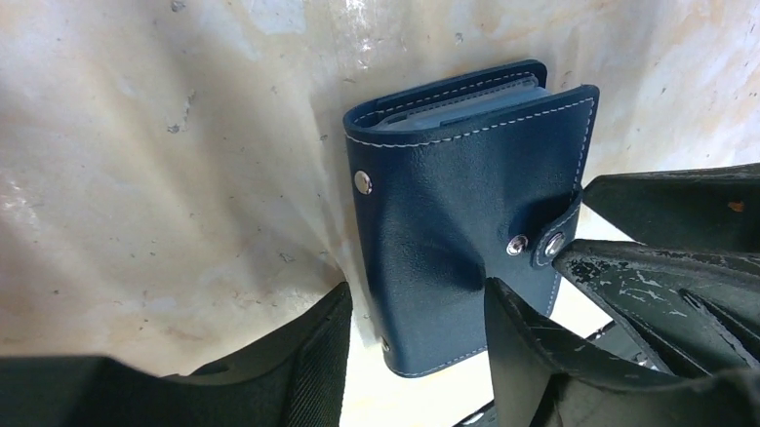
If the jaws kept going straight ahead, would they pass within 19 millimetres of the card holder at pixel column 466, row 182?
no
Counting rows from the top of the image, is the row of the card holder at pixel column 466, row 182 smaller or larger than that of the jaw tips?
The row number is smaller for the card holder at pixel column 466, row 182.
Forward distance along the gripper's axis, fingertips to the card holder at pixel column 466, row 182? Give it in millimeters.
8 millimetres ahead.
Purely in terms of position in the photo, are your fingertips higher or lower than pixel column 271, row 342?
The fingertips are higher in the photo.
